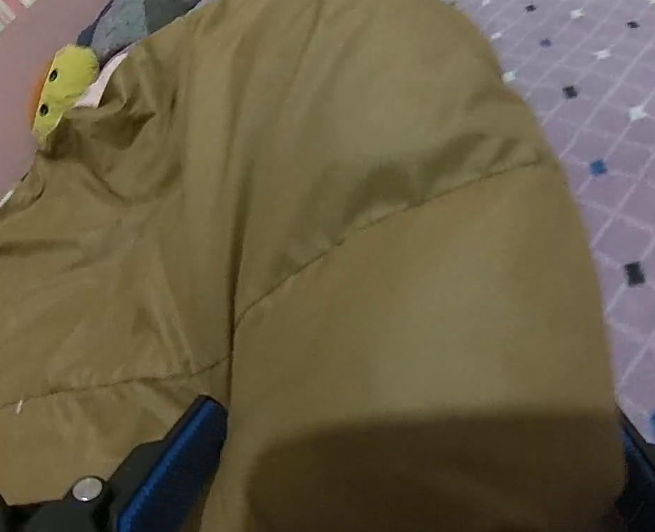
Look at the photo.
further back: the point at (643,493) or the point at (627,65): The point at (627,65).
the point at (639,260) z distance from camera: 11.3 cm.
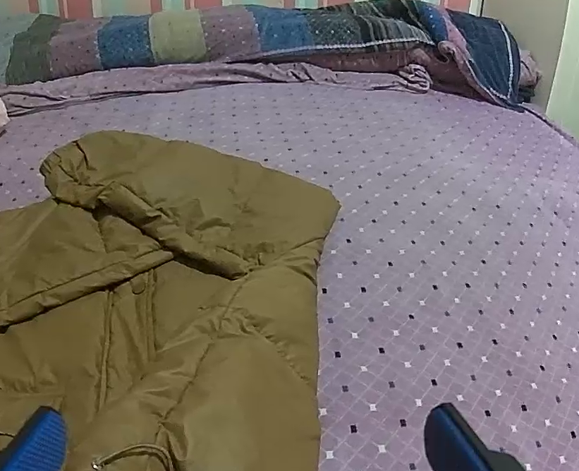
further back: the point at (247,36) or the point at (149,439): The point at (247,36).
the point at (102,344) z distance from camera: 42.8 cm.
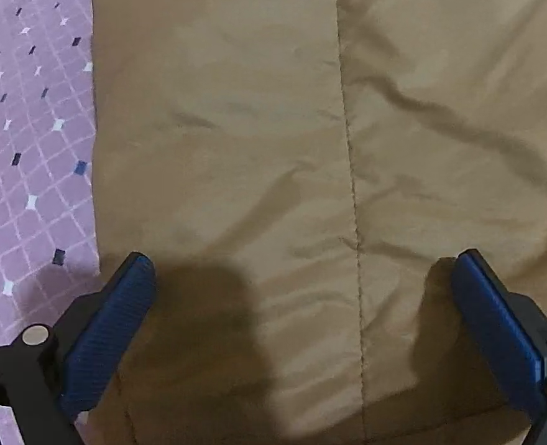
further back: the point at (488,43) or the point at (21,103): The point at (21,103).
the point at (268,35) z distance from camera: 15.8 cm.
